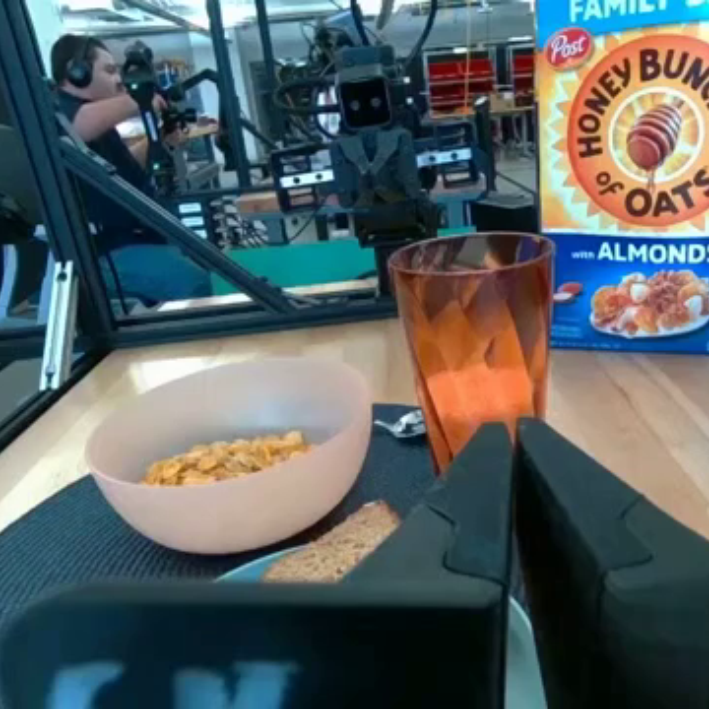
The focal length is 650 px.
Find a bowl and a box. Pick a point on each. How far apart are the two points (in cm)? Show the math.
Bowl: at (260, 396), depth ≈ 48.2 cm
Box: at (666, 71), depth ≈ 48.3 cm
Difference in the image plane ≈ 39.1 cm
Depth difference = 48.3 − 48.2 = 0.1 cm
Total distance = √(difference in the image plane² + depth difference²) = √(39.1² + 0.1²) = 39.1 cm
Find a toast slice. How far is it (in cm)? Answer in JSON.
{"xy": [322, 562], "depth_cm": 31.4}
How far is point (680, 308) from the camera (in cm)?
55.9
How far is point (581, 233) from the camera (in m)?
0.568
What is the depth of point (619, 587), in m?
0.059
